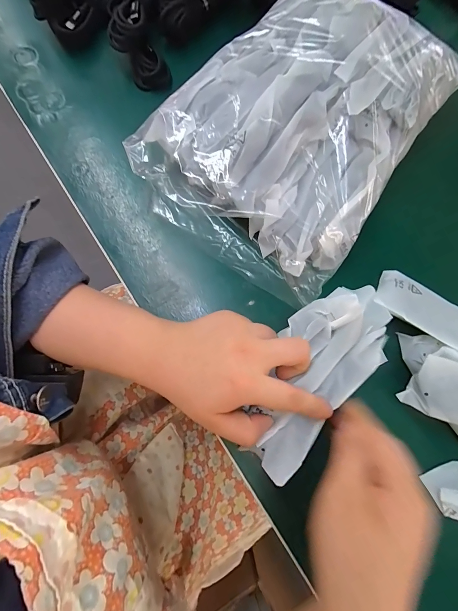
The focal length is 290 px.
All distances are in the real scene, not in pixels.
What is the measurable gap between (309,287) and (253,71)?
204mm

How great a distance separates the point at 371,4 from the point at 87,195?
329 millimetres

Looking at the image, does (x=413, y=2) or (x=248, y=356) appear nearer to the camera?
(x=248, y=356)

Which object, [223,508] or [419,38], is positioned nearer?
[419,38]

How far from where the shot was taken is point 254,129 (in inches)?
9.20

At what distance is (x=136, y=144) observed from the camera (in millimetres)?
235

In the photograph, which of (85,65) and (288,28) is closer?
(288,28)

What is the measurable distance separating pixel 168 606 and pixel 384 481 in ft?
0.586

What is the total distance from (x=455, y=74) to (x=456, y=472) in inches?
15.15

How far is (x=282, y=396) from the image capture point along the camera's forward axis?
0.690 feet

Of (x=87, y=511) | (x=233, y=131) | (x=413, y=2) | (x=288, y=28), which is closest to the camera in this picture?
(x=87, y=511)

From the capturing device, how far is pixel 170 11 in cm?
29.2

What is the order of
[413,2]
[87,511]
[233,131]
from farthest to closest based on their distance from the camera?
[413,2]
[233,131]
[87,511]

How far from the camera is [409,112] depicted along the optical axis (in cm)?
25.8

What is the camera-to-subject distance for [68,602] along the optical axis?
164mm

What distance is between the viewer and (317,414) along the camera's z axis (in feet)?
0.721

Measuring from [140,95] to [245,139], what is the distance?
0.174m

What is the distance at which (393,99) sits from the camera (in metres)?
0.256

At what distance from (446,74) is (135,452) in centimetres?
52.3

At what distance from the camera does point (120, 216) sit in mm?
284

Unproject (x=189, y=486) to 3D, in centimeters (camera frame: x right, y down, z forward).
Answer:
(-5.1, 23.1, 39.1)

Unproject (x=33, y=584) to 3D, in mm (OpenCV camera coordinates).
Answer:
(-87, 124, 139)

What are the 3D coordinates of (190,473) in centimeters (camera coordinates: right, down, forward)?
(-5.1, 22.0, 39.9)
